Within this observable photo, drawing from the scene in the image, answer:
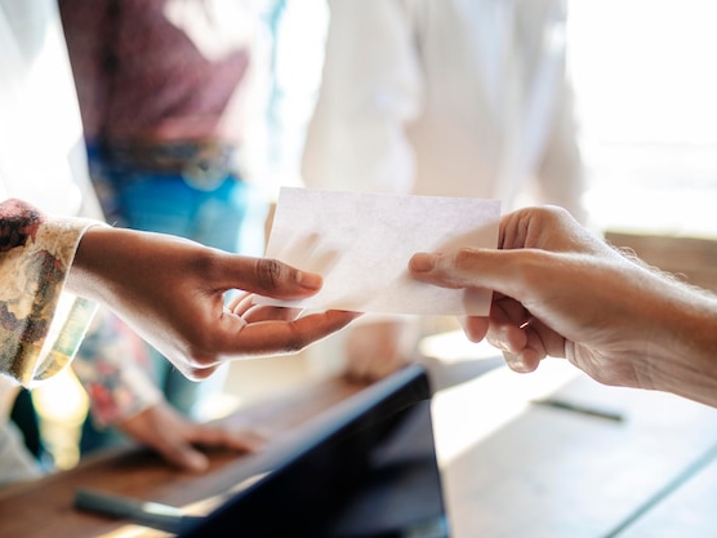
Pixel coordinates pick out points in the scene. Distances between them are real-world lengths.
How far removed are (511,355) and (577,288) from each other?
176 mm

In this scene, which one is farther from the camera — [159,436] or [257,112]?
[257,112]

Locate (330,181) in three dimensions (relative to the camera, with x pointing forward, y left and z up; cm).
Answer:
(146, 5, 17)

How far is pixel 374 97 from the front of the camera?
1366mm

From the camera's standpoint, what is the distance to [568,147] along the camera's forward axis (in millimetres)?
1639

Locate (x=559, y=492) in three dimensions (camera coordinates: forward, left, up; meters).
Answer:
(0.79, -0.21, -0.24)

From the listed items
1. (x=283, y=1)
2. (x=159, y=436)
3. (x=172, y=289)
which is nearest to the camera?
(x=172, y=289)

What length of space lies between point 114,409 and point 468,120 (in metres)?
0.94

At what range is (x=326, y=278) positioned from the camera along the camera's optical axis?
1.87 ft

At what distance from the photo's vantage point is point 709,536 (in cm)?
71

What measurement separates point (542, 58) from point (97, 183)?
95 centimetres

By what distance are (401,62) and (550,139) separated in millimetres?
455

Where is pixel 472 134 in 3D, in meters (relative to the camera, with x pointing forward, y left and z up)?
(1.56, -0.24, 0.28)

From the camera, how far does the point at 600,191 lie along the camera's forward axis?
2509 millimetres

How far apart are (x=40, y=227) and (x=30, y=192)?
0.63ft

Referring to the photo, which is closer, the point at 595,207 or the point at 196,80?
the point at 196,80

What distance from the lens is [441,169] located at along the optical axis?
5.15 feet

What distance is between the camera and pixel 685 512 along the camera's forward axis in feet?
2.47

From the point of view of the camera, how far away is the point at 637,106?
8.78ft

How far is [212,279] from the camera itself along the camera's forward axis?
1.81ft

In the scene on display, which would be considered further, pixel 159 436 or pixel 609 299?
pixel 159 436

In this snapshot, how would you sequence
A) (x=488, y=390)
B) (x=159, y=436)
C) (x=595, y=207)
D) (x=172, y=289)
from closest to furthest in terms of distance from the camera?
1. (x=172, y=289)
2. (x=159, y=436)
3. (x=488, y=390)
4. (x=595, y=207)

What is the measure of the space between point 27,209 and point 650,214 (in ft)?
9.45
